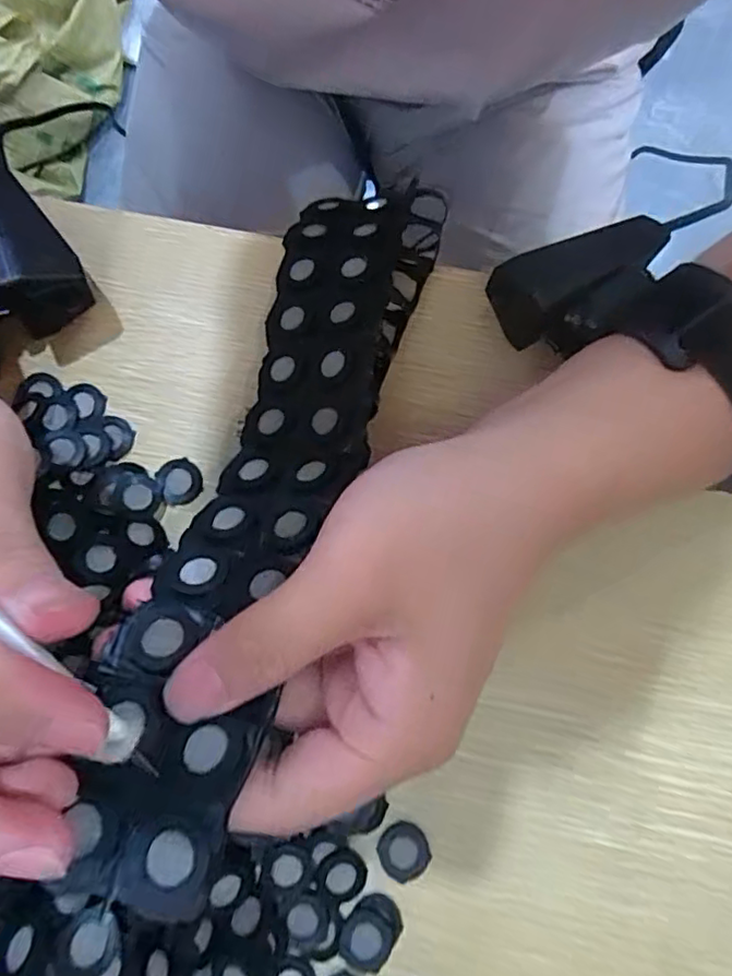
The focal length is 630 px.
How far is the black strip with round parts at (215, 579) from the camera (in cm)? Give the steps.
Endpoints: (363, 203), (112, 899)
Physical span ≈ 26.9 cm
Apparent span = √((363 - 112)² + (899 - 203)²) = 740 px
Distance = focal length · physical span / apparent span = 630 · 26.9 / 740 = 22.9 cm
